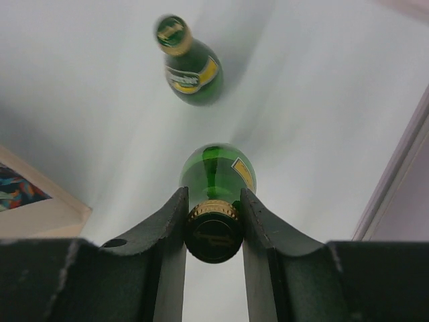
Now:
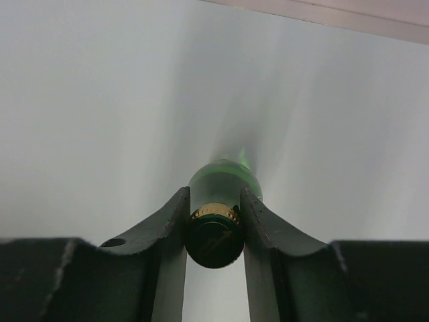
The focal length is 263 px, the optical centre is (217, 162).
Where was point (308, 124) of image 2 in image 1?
[271, 46]
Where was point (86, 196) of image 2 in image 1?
[91, 73]
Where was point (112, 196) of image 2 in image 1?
[112, 76]
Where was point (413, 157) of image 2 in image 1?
[344, 86]
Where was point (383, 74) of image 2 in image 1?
[334, 18]
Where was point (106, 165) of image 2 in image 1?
[112, 51]
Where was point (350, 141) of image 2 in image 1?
[300, 65]
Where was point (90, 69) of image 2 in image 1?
out of view
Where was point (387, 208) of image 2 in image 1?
[317, 120]
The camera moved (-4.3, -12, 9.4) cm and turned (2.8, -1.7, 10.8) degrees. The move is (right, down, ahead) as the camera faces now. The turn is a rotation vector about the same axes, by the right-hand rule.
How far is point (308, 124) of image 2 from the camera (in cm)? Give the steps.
In image 1: (271, 46)
Lens distortion: small
Corrected for the turn = (271, 46) rotated by (-2.8, 1.7, -10.8) degrees = (257, 52)
Shift in y = 52 − 124 = -72 px
Pixels from centre = 52 − 162 = -110 px
Depth = (focal length × move down − pixels from centre × move ahead) ÷ shift = (263 × (-12) − (-110) × 9.4) ÷ (-72) = (-3156 − (-1034)) ÷ (-72) = -2122 ÷ (-72) = 29.5 cm
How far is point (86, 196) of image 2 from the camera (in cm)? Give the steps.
In image 1: (91, 73)
Lens distortion: small
Corrected for the turn = (91, 73) rotated by (-2.8, 1.7, -10.8) degrees = (89, 112)
Shift in y = 112 − 196 = -84 px
Pixels from centre = 112 − 162 = -50 px
Depth = (focal length × move down − pixels from centre × move ahead) ÷ shift = (263 × (-12) − (-50) × 9.4) ÷ (-84) = (-3156 − (-470)) ÷ (-84) = -2686 ÷ (-84) = 32.0 cm
